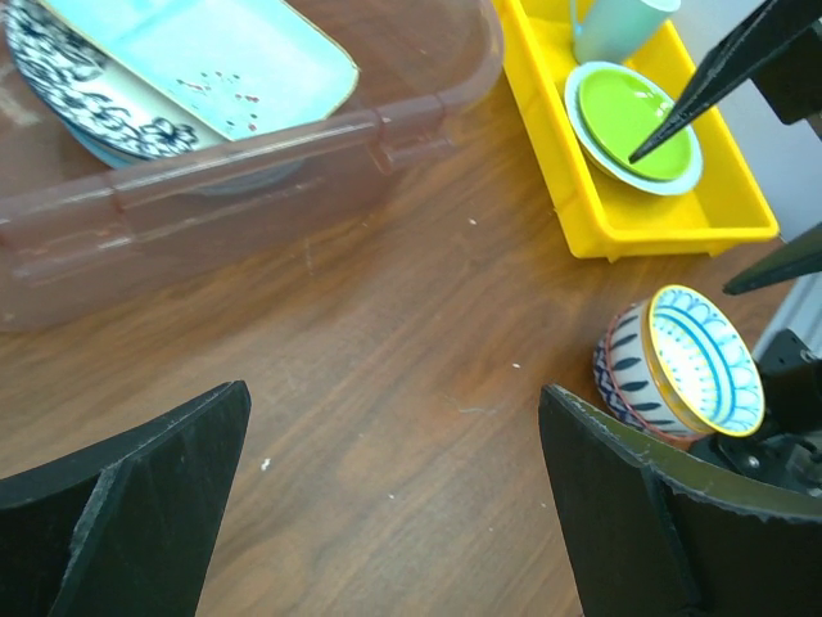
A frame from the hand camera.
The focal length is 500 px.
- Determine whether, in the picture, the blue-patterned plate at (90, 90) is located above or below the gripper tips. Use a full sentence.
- In the picture, the blue-patterned plate at (90, 90) is above the gripper tips.
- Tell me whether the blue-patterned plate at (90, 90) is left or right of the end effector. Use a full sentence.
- The side of the gripper that the blue-patterned plate at (90, 90) is on is the left.
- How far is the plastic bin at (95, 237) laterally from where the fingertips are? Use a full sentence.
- The arm's lateral step to align the jaws with the plastic bin at (95, 237) is 12.6 cm to the left.
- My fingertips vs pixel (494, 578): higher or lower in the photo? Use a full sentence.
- The fingertips are higher in the photo.
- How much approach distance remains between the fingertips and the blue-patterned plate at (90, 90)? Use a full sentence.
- The fingertips would draw even with the blue-patterned plate at (90, 90) after a forward move of 26.0 cm.
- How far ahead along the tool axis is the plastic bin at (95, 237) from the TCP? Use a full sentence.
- Measured along the approach axis, the fingertips are short of the plastic bin at (95, 237) by 8.2 cm.
